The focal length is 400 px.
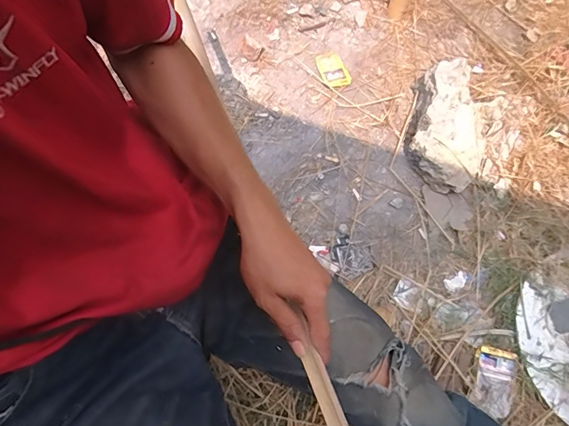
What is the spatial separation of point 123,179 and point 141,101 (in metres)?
0.087

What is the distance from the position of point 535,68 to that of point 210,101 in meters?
0.965

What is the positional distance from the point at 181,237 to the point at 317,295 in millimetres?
158

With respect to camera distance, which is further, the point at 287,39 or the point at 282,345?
the point at 287,39

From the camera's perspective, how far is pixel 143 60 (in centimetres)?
40.9

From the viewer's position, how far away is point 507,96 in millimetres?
972

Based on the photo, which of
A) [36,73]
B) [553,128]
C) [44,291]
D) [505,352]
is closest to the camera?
[36,73]

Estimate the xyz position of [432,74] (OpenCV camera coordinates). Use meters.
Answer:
(0.332, -0.311, 0.891)

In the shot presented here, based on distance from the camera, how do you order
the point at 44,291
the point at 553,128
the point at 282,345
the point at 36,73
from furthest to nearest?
1. the point at 553,128
2. the point at 282,345
3. the point at 44,291
4. the point at 36,73

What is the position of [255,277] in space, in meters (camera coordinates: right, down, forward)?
(-0.026, 0.060, 0.376)

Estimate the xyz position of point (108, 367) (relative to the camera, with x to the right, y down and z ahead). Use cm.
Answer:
(-17.8, 15.7, 42.2)

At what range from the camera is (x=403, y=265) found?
2.767 feet

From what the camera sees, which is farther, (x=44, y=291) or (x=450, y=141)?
(x=450, y=141)

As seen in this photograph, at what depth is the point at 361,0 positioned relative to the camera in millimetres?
1059

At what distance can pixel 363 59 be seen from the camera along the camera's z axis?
1.020 m

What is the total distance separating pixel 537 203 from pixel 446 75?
359mm

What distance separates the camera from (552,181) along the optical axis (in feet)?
2.984

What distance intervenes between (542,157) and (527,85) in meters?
0.195

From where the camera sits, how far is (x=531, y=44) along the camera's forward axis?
40.80 inches

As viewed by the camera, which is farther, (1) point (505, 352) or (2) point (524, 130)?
(2) point (524, 130)

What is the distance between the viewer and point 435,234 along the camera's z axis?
0.872 meters

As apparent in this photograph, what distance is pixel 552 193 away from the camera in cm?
89.8

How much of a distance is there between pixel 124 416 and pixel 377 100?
0.835 m
